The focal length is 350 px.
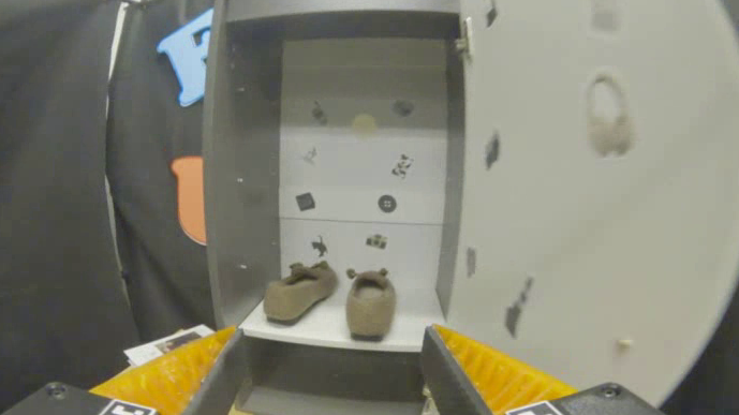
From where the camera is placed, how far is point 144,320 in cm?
99.9

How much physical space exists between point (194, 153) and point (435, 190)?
28.41 inches

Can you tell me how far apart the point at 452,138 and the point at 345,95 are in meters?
0.257

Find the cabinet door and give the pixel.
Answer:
[599,162]

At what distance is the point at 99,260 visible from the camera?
35.30 inches

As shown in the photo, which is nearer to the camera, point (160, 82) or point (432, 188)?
point (432, 188)

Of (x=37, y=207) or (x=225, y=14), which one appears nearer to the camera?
(x=225, y=14)

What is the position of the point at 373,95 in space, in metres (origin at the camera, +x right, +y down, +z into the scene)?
(0.013, -0.277, 0.729)

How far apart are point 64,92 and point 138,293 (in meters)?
0.825

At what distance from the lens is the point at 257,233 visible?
24.96 inches

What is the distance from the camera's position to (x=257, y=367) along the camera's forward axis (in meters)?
0.621

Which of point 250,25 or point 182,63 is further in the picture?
point 182,63

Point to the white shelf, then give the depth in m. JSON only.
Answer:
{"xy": [322, 330], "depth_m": 0.531}

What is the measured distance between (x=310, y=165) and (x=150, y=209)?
59.3cm

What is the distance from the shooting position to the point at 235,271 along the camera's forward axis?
53.3 centimetres

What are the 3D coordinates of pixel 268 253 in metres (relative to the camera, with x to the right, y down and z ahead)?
(-0.203, 0.108, 0.688)

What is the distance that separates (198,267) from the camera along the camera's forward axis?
0.951 meters

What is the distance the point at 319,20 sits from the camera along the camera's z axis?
0.475 meters

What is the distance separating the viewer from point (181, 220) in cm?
95.1
